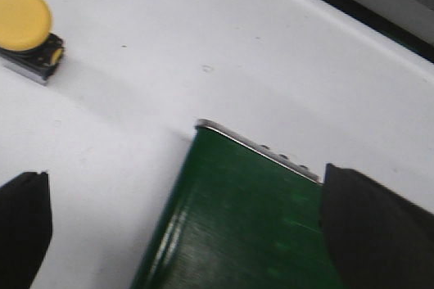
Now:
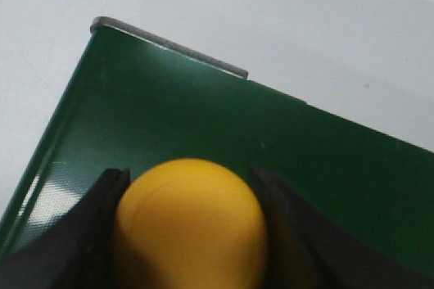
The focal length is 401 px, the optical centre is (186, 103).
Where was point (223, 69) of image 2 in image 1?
[301, 173]
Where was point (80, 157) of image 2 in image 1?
[192, 239]
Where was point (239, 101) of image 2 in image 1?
[310, 199]
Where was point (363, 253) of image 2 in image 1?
on the gripper
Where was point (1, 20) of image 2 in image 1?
[103, 90]
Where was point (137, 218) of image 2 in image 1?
out of view
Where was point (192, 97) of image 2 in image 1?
[275, 193]
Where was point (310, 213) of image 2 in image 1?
on the gripper
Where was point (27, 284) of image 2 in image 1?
on the gripper
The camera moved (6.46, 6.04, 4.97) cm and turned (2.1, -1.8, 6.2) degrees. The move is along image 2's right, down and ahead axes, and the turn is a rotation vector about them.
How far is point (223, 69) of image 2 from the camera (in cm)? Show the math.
Same point in image 1: (301, 173)
Lens distortion: small
Without the rotation = (301, 173) rotated by (-2.1, 1.8, -6.2) degrees = (323, 175)
Parallax in y = 175 - 69 = 106 px
Pixels from centre = 175 - 103 = 72 px
Depth = (focal length · move down - pixels from centre · move ahead) / parallax = (401 · 6.04 - 72 · 4.97) / 106 = (2422.04 - 357.84) / 106 = 2064.2 / 106 = 19.5 cm
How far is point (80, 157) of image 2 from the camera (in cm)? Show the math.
Same point in image 1: (192, 239)
Lens distortion: small
Without the rotation = (192, 239) rotated by (-2.1, 1.8, -6.2) degrees = (220, 254)
Parallax in x = 220 - 80 = 140 px
Pixels from centre = 220 - 186 = 34 px
Depth = (focal length · move right - pixels from centre · move ahead) / parallax = (401 · 6.46 - 34 · 4.97) / 140 = (2590.46 - 168.98) / 140 = 2421.48 / 140 = 17.3 cm
